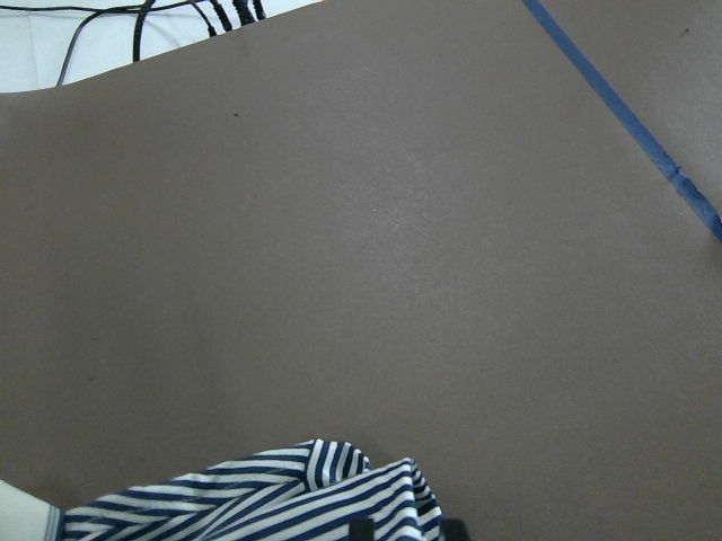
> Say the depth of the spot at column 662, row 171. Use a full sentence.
From the viewpoint of this photo, the spot at column 662, row 171 is 29.0 cm away.
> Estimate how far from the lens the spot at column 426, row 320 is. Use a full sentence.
The estimated depth of the spot at column 426, row 320 from the camera is 26.1 cm.
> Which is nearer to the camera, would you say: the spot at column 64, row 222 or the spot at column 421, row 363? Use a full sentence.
Of the spot at column 64, row 222 and the spot at column 421, row 363, the camera is closer to the spot at column 421, row 363.
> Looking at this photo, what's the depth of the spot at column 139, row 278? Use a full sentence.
The spot at column 139, row 278 lies at roughly 28.4 cm from the camera.
